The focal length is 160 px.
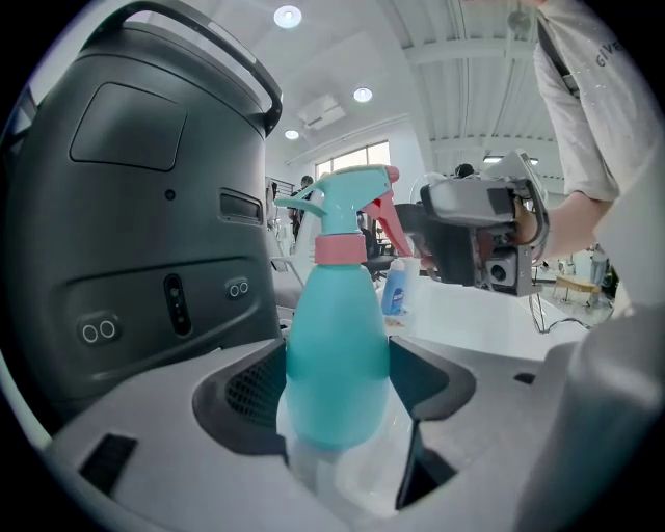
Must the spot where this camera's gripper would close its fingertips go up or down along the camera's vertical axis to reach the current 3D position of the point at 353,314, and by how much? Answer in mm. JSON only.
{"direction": "up", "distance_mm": 30}

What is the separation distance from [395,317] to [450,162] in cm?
399.6

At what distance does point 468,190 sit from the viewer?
72 mm

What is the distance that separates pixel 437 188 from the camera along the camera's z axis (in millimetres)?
79

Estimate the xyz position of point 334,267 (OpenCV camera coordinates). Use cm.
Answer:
(0.0, 0.2, 7.6)

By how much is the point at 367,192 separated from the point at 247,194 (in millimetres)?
312

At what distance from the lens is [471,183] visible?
0.070 meters

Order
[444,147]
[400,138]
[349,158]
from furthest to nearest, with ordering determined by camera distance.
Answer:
[349,158]
[400,138]
[444,147]

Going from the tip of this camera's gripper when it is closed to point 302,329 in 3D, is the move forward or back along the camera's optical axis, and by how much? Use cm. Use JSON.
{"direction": "back", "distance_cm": 3.7}

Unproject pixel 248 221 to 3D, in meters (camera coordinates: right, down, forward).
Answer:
(-0.180, -0.089, 0.300)

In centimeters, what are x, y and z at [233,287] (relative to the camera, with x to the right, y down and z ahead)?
(-18.7, 4.3, 25.9)

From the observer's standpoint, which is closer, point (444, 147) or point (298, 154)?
point (444, 147)

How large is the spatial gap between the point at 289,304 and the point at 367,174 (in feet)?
1.935

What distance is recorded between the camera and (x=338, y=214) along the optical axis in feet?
0.253

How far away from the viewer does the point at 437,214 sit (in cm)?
8.4

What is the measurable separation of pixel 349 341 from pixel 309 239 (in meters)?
0.537

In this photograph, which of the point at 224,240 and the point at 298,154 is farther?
the point at 298,154

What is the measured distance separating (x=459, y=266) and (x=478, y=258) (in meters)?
0.027

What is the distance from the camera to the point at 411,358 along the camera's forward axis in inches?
2.44

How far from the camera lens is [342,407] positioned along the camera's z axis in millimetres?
66

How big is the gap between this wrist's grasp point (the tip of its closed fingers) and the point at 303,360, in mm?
46

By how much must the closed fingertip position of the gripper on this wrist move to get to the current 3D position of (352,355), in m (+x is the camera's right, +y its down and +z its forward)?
(0.001, -0.009, -0.042)

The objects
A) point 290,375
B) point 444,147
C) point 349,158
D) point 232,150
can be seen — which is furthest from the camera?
point 349,158

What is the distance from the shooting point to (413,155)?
3627mm

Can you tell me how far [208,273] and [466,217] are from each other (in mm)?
316

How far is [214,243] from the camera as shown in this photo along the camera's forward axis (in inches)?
8.76
